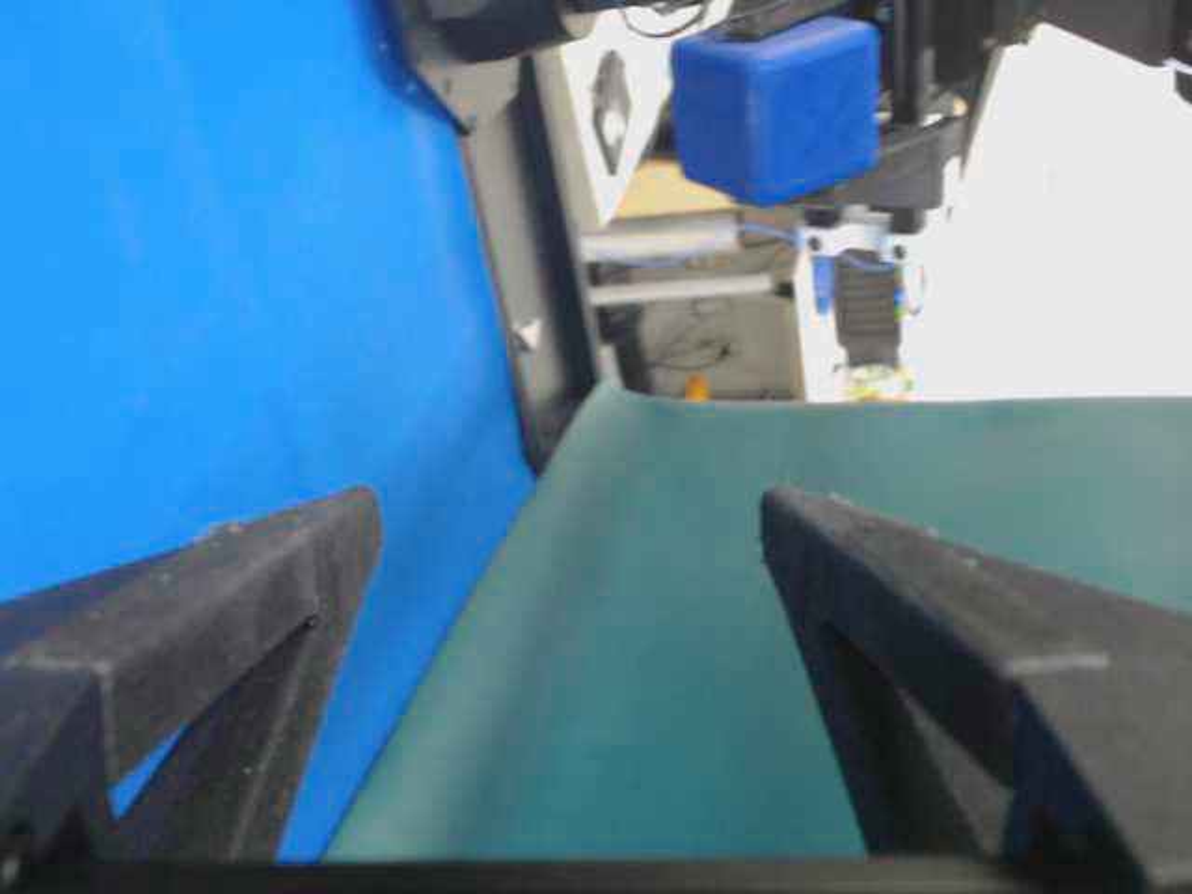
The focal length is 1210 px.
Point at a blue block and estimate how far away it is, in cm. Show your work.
Location: (775, 112)
Edge pixels: (677, 127), (878, 100)
Apparent size = sqrt((878 - 677)^2 + (127 - 100)^2) = 203 px
Physical size: about 5.3 cm
Depth = focal length * physical size / apparent size = 1210 * 5.3 / 203 = 31.6 cm
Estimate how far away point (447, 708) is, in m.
0.705
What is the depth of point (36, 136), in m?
0.435
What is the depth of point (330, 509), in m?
0.138
